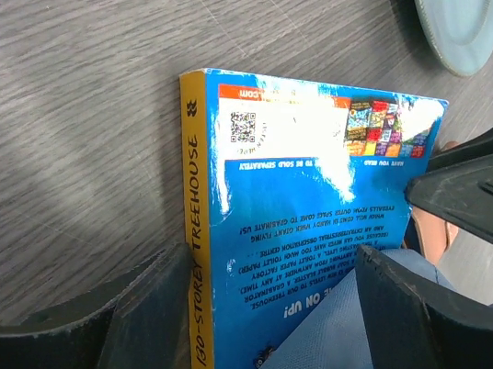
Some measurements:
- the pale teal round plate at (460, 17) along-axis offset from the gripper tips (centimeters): 23.0
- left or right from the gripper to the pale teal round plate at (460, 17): right
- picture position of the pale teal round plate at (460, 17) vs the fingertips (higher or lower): higher
